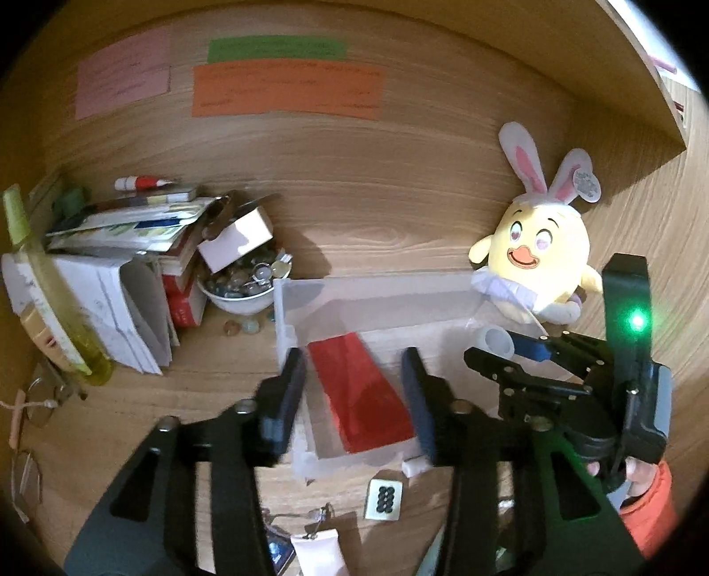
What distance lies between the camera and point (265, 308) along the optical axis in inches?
11.16

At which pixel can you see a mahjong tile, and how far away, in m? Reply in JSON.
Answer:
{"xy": [383, 500], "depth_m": 0.154}

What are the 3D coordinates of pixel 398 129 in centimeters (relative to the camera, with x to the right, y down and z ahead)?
(5.2, -18.2, 27.6)

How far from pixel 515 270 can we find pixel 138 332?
1.362 feet

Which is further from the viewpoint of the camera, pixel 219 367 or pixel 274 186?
pixel 274 186

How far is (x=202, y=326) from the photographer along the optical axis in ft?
0.90

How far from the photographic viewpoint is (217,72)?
0.621 ft

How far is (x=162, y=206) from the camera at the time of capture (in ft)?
0.63

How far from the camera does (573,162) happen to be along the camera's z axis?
270mm

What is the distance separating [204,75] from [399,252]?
13.59 inches

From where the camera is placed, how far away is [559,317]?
26.0cm

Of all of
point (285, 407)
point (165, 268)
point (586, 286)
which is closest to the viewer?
point (285, 407)

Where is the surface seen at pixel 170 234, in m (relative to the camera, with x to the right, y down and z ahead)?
(-0.142, -0.040, 0.174)

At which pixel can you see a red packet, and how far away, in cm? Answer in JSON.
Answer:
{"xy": [359, 390], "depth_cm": 22.2}

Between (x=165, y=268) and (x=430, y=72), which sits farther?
(x=430, y=72)

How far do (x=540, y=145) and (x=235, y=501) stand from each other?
0.49 meters

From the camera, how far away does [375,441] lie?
180 millimetres

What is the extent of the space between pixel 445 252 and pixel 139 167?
445 mm

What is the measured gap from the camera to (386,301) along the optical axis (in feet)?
0.93
